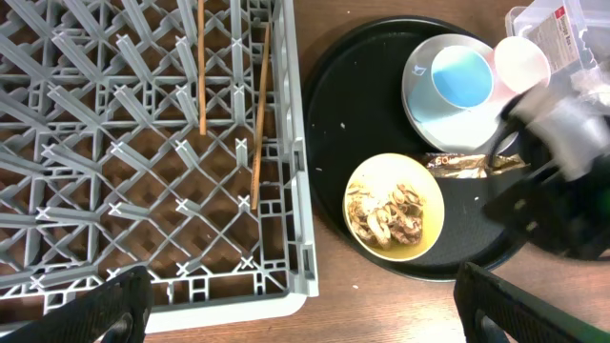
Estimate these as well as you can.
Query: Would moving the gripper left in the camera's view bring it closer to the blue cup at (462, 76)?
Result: no
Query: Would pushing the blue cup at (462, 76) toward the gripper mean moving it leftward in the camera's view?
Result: yes
